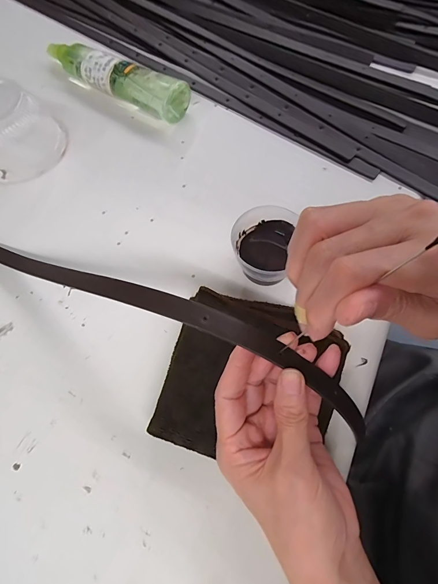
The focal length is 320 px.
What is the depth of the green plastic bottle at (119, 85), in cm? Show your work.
Endpoints: (46, 51), (188, 106)
Actual size ≈ 19.2 cm
Apparent size = sqrt((188 - 46)^2 + (106 - 51)^2) = 152 px
Distance from the camera = focal length * actual size / apparent size = 320 * 19.2 / 152 = 40.4 cm
